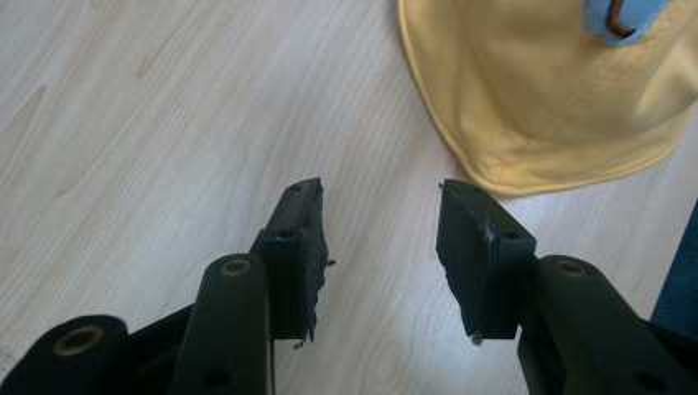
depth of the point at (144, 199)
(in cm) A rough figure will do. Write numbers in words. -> Twenty-two centimetres
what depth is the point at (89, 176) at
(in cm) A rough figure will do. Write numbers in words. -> Twenty-three centimetres
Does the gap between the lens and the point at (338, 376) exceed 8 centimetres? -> Yes
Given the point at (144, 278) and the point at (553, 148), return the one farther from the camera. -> The point at (144, 278)
